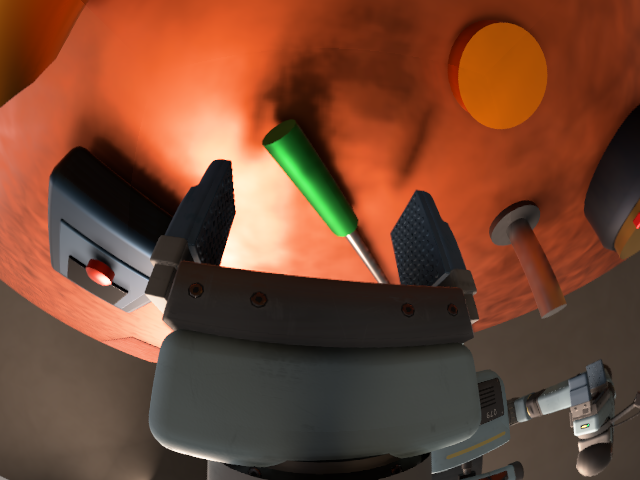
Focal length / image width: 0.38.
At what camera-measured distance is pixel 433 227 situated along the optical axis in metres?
0.105

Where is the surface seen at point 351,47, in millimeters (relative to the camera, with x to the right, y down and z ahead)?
(14, -87, 86)

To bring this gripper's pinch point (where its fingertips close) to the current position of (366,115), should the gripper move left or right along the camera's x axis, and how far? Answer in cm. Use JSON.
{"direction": "right", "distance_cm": 2.3}

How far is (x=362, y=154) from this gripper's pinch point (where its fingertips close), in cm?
3.7

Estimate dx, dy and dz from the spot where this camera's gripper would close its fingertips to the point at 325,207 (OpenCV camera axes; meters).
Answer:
(0.002, 0.003, 0.010)

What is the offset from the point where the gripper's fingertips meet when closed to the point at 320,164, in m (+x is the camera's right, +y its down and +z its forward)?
(-0.001, -0.018, -0.006)

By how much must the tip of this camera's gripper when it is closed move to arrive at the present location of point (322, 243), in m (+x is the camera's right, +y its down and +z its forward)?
(0.001, 0.024, 0.070)

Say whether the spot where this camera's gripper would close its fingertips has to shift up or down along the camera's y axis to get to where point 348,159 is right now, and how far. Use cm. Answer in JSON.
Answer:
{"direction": "up", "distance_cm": 2.5}

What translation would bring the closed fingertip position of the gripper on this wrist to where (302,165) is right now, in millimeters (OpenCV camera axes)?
(-9, -15, -14)

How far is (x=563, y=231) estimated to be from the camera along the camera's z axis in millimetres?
182

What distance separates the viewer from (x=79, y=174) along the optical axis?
0.097 m

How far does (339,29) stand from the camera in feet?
0.260

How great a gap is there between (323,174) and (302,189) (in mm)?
14

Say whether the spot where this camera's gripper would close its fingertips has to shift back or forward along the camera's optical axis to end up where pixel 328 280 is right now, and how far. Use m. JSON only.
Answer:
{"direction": "back", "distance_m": 0.060}

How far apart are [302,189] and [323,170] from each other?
1.5 cm

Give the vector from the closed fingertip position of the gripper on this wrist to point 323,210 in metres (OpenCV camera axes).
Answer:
(0.001, 0.004, 0.012)

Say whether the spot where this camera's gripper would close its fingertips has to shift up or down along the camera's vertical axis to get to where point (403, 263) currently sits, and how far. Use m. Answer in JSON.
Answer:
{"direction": "down", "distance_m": 0.034}

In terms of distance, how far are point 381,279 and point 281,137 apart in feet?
0.541

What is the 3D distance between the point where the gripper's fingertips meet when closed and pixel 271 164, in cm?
3.9

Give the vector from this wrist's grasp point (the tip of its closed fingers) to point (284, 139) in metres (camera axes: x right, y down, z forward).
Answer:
(-0.017, -0.024, -0.026)
